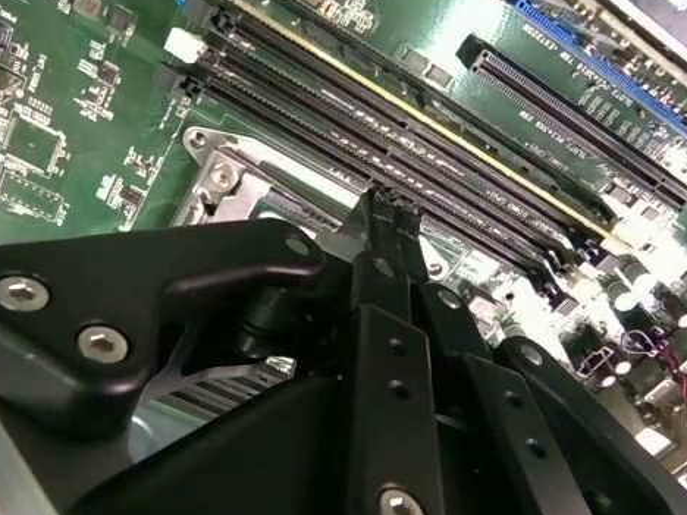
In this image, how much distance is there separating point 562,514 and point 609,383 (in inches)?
6.89

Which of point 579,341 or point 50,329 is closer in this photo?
point 50,329

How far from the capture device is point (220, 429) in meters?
0.075

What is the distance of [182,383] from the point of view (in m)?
0.102

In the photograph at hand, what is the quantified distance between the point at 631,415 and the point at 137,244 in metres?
0.208

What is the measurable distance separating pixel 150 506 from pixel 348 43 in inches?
5.66

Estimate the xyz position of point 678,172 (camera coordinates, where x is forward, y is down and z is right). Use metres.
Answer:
(0.197, -0.029, 0.113)

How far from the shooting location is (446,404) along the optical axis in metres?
0.102

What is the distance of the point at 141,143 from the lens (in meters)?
0.186

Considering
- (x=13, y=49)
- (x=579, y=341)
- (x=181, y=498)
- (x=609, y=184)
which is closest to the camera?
(x=181, y=498)

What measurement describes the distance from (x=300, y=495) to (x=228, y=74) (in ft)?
0.447

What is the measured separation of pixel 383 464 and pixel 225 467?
19mm

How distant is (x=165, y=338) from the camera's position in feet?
0.301

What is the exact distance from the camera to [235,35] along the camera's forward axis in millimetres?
166

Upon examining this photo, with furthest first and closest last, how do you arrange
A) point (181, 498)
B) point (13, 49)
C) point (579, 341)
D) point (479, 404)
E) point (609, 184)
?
point (579, 341)
point (609, 184)
point (13, 49)
point (479, 404)
point (181, 498)

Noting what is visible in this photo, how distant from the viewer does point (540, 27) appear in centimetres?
16.7

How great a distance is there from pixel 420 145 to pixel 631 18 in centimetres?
8.7

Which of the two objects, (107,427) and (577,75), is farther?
(577,75)

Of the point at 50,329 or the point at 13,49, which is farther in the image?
the point at 13,49

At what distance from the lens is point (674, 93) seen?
0.430ft

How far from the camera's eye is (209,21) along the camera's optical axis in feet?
0.500

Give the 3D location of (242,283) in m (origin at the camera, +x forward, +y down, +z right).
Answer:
(0.100, 0.005, -0.017)

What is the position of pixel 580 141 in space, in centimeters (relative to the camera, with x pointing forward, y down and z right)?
(17.9, -3.6, 7.3)
